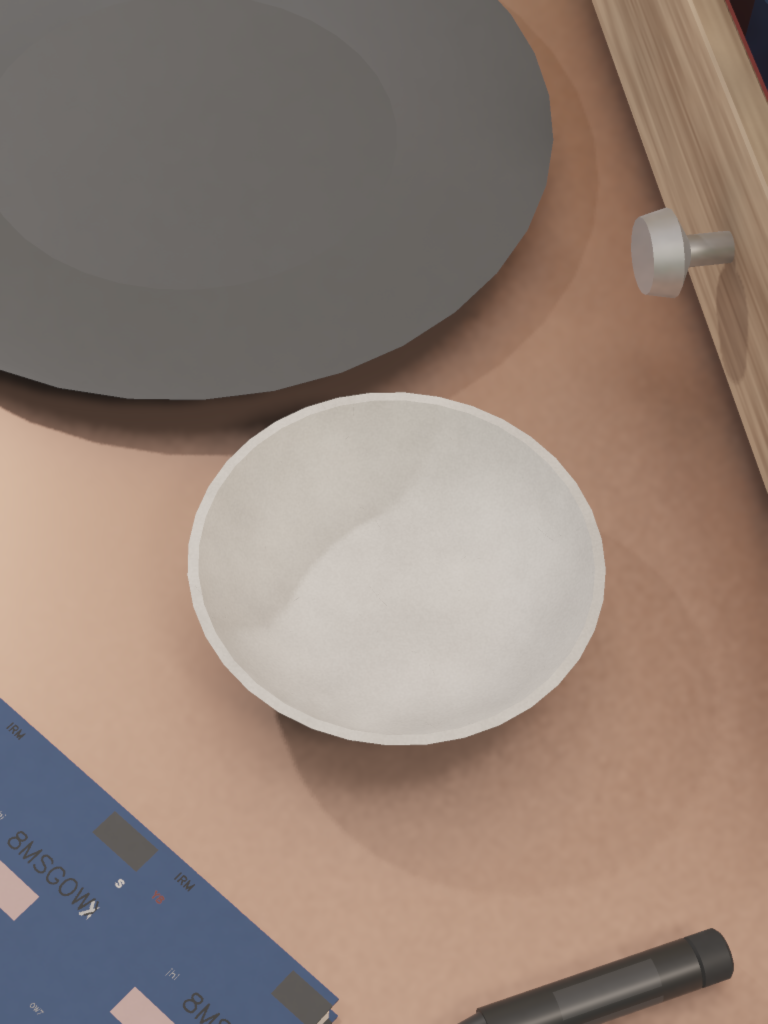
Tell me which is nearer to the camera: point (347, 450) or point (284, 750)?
point (284, 750)

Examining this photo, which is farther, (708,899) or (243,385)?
(243,385)

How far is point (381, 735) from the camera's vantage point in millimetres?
466

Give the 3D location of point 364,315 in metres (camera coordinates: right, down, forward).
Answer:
(-0.006, -0.064, 0.567)

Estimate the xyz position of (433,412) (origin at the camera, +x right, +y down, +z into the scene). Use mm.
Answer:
(15, -30, 530)

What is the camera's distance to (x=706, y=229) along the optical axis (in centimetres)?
56.5

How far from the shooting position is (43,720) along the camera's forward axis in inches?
19.49

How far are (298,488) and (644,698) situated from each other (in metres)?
0.120

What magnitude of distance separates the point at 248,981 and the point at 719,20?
32.5 centimetres

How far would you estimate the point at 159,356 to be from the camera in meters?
0.555

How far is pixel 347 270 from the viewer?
0.583 meters

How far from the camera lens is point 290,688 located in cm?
48.9

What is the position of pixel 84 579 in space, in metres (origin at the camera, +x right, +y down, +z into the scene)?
(-0.089, 0.020, 0.522)

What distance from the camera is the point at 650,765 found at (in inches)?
19.46

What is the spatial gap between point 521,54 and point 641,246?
0.430ft

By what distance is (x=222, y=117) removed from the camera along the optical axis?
2.060 ft

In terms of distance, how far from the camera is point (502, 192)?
1.967 feet

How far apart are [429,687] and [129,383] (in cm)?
13.7

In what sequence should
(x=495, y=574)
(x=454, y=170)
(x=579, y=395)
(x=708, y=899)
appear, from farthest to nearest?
(x=454, y=170)
(x=579, y=395)
(x=495, y=574)
(x=708, y=899)

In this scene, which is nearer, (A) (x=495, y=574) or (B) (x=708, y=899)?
(B) (x=708, y=899)

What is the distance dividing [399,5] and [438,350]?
0.519 feet

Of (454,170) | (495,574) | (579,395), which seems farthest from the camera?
(454,170)

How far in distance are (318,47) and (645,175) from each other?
0.131 metres
